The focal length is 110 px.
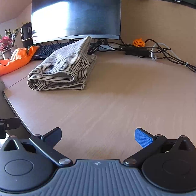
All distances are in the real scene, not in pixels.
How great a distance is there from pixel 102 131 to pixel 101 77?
0.178 meters

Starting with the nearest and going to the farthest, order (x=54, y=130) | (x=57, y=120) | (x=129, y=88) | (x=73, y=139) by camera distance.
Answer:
1. (x=54, y=130)
2. (x=73, y=139)
3. (x=57, y=120)
4. (x=129, y=88)

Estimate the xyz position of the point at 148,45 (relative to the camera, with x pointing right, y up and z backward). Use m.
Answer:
(0.241, 0.253, -0.453)

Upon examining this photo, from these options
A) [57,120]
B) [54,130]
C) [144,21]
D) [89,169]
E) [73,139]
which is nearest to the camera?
[89,169]

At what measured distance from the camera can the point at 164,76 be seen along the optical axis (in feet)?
0.999

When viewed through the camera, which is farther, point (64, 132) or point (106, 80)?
point (106, 80)

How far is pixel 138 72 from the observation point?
1.073 feet

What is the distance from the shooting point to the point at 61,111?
8.50 inches

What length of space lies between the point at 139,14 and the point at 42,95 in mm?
532

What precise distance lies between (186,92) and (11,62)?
0.781 metres

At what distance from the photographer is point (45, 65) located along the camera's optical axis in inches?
10.79

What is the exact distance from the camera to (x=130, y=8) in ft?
1.306

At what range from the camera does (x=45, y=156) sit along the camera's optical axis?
2.37 inches

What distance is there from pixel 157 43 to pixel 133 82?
26.6cm

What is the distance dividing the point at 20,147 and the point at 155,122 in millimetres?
196

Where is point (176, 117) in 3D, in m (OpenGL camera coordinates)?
(0.155, -0.036, -0.178)

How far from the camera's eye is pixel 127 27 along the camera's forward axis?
1.548ft

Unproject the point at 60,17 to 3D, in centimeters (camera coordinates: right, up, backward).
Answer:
(-19.1, 41.0, -43.6)

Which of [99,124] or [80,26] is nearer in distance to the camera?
[99,124]

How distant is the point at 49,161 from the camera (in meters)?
0.052

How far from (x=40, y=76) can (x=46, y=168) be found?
254 millimetres

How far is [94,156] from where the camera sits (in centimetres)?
14.0

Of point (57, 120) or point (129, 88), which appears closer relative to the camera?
point (57, 120)
